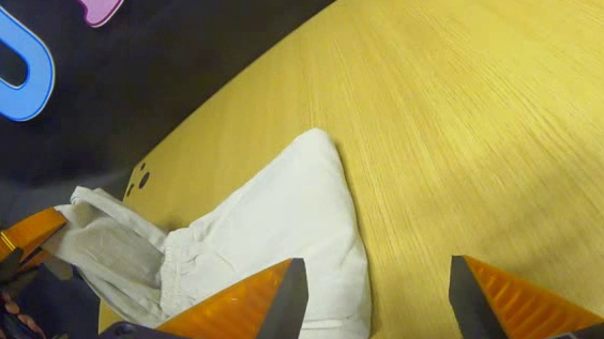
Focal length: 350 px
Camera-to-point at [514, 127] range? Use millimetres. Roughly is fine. about 224 millimetres
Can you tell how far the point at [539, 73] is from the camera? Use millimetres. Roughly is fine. about 226 millimetres
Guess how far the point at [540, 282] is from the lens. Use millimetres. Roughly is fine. about 159 millimetres
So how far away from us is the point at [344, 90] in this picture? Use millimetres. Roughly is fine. about 423 millimetres
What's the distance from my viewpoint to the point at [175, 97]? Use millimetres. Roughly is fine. about 771 millimetres
